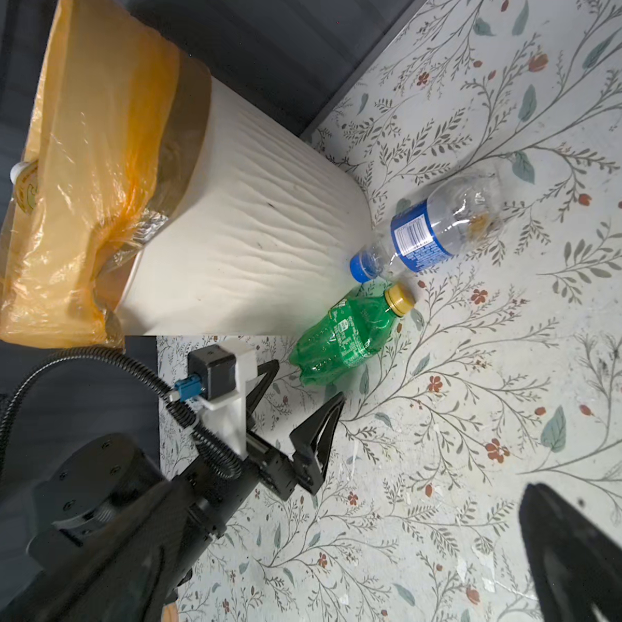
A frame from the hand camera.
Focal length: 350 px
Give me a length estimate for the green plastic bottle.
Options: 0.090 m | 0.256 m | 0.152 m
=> 0.152 m
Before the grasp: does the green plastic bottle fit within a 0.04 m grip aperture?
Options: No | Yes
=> No
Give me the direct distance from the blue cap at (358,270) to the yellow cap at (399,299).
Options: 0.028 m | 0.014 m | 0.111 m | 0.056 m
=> 0.056 m
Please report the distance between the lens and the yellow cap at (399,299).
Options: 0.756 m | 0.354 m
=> 0.354 m
